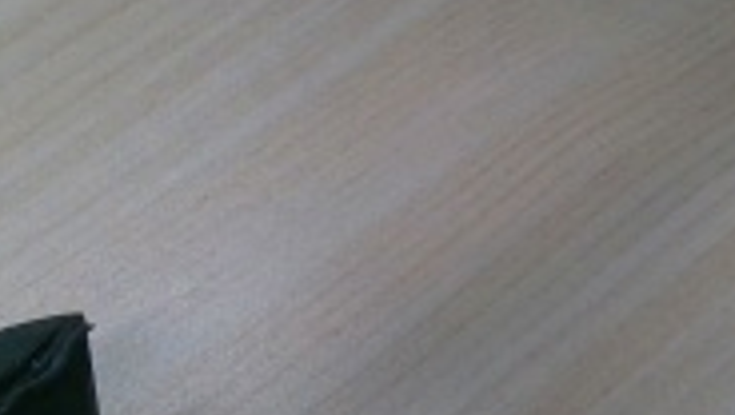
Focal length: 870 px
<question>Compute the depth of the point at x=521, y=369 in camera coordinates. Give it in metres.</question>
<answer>approximately 0.103 m</answer>
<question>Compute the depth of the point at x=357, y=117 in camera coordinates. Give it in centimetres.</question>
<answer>approximately 12.5 cm</answer>
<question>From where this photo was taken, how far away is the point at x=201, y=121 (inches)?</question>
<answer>approximately 5.0 in</answer>
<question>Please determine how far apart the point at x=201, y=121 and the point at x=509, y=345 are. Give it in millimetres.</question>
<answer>approximately 54 mm</answer>
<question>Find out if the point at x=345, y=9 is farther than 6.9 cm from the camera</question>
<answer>yes</answer>
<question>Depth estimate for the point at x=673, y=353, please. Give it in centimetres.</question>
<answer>approximately 10.3 cm</answer>
